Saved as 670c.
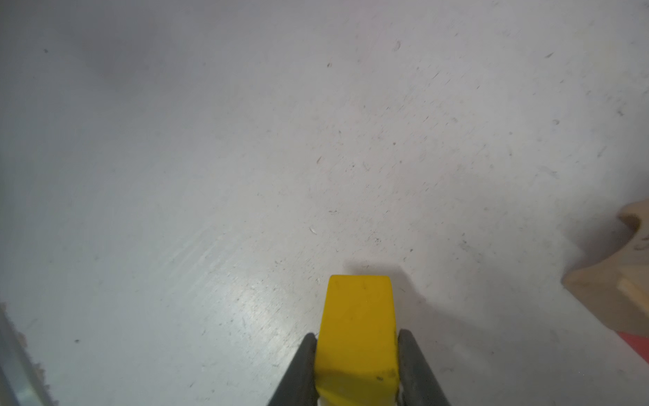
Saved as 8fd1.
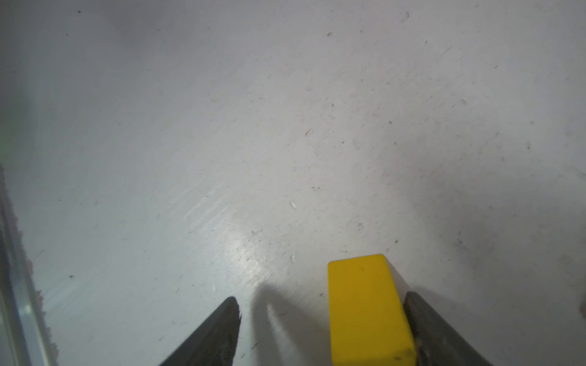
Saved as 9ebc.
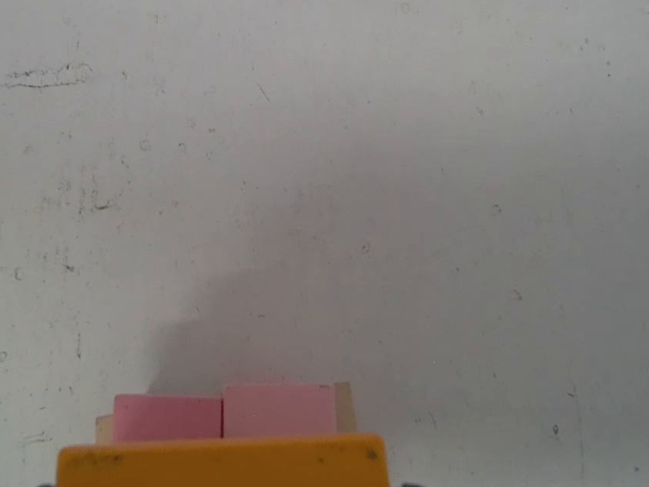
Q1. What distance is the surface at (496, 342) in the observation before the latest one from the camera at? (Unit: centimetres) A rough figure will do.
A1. around 9 centimeters

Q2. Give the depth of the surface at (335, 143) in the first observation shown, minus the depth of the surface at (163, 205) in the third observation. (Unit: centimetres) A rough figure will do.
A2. -5 centimeters

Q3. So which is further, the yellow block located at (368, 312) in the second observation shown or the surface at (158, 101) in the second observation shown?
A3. the surface at (158, 101) in the second observation shown

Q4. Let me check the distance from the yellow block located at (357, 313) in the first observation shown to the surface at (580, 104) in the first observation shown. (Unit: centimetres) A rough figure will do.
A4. around 18 centimeters

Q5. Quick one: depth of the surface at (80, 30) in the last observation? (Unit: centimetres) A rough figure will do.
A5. around 21 centimeters

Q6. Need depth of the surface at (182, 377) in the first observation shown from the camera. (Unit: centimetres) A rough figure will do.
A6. around 12 centimeters

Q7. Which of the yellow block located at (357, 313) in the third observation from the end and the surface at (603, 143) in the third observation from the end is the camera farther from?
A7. the surface at (603, 143) in the third observation from the end

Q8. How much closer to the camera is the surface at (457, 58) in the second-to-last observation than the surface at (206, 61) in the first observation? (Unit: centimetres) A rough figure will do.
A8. 6 centimeters

